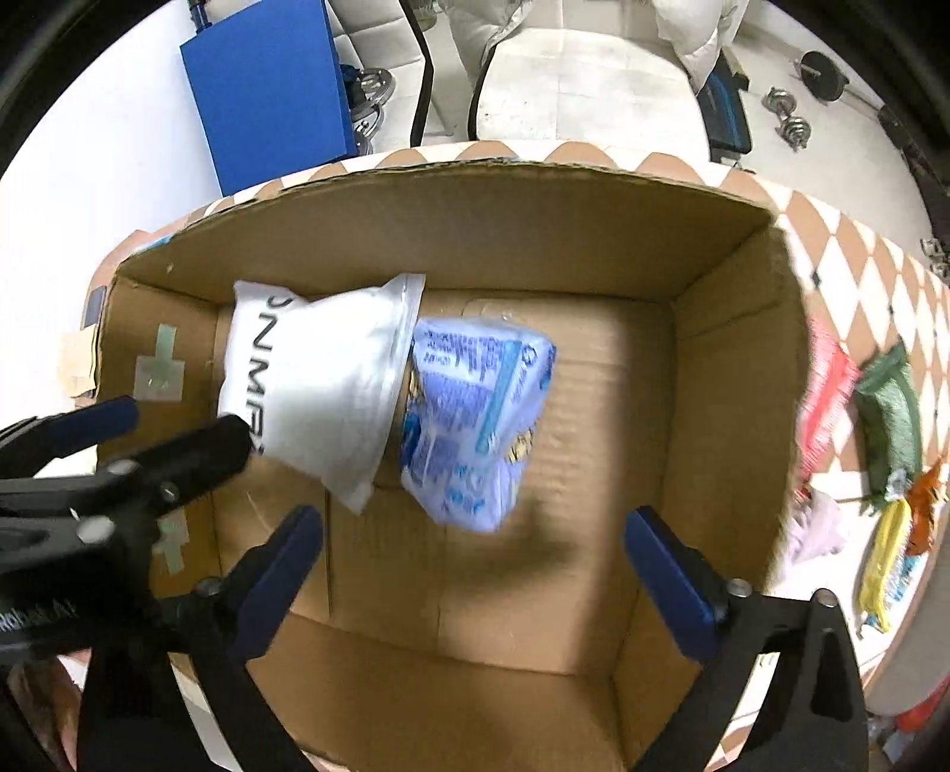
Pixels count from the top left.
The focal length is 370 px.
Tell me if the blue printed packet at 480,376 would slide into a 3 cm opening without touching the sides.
no
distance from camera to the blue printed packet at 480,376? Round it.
about 16 cm
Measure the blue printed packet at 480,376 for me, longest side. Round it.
about 10 cm
